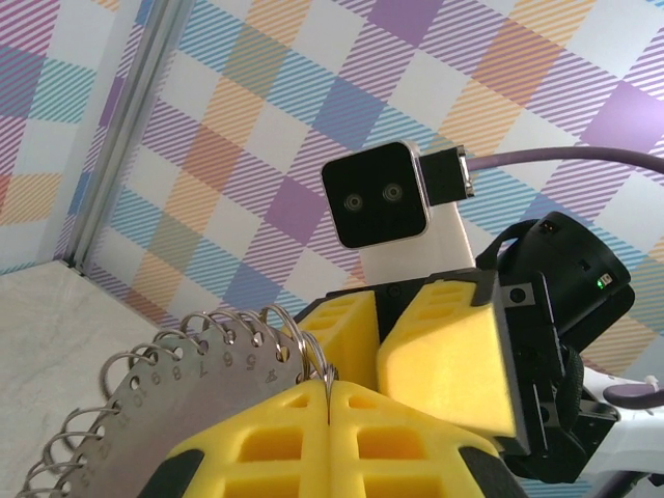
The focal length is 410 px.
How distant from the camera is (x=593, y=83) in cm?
55.4

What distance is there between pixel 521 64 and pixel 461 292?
568mm

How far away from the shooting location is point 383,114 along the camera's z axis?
0.62 m

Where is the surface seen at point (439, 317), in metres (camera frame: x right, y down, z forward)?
(0.030, 0.018, 0.109)

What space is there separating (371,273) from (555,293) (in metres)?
0.10

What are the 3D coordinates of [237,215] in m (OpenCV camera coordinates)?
(-0.156, -0.062, 0.717)

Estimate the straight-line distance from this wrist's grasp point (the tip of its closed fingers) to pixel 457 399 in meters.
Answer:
0.03

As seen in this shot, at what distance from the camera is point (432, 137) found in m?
0.61

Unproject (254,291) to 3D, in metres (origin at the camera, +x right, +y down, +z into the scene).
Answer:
(-0.129, 0.074, 0.739)

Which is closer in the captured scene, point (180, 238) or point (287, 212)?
point (287, 212)

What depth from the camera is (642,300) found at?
0.60 m

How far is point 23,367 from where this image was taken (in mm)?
518

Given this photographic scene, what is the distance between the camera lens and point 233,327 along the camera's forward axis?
121mm

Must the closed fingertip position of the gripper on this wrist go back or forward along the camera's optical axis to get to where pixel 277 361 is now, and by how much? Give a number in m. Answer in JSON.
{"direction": "forward", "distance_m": 0.018}

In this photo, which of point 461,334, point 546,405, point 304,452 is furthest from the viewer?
point 546,405

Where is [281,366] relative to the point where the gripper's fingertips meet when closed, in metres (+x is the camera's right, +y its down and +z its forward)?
(-0.013, -0.004, 0.017)

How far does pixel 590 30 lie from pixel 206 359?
0.66 metres

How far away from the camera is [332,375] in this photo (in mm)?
99

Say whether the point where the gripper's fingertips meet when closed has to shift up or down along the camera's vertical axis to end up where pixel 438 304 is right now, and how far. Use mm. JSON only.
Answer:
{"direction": "up", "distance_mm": 19}

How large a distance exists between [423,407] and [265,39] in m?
0.67

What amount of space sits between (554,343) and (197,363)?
12.7 cm

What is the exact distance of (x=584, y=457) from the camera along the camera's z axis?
0.23m

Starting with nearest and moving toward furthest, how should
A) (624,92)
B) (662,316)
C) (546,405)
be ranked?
(546,405)
(624,92)
(662,316)

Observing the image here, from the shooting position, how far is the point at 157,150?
726 millimetres

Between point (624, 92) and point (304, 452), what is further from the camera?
point (624, 92)

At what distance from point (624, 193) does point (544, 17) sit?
27.0cm

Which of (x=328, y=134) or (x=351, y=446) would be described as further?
(x=328, y=134)
